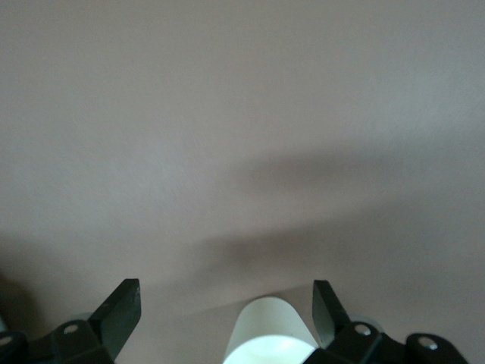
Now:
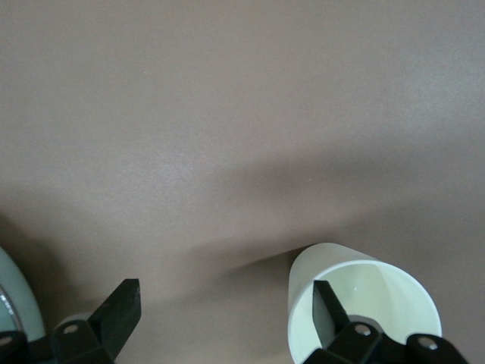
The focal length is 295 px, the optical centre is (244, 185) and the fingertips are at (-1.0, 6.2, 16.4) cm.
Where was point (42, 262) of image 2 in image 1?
[17, 303]
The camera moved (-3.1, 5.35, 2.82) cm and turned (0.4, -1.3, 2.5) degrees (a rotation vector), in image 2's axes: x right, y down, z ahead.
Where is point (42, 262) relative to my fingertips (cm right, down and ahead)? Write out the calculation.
In image 1: (17, 303)
Lens distortion: small
Without the rotation = (17, 303) rotated by (-0.4, 1.3, -2.5) degrees = (32, 313)
Parallax in y = 313 − 262 = 51 px
Pixels from centre = 313 − 185 = 128 px
Depth = (focal length × move down − pixels from centre × move ahead) ÷ parallax = (295 × 5.35 − 128 × 2.82) ÷ 51 = (1578.25 − 360.96) ÷ 51 = 1217.29 ÷ 51 = 23.9 cm
Right of the camera ≈ -16.7 cm
Down from the camera ≈ 6.4 cm
Offset = (right, down, depth) − fingertips = (-16.7, 6.4, 23.9) − (-1.0, 6.2, 16.4) = (-15.7, 0.2, 7.5) cm
Would the fingertips close on that exact spot? no
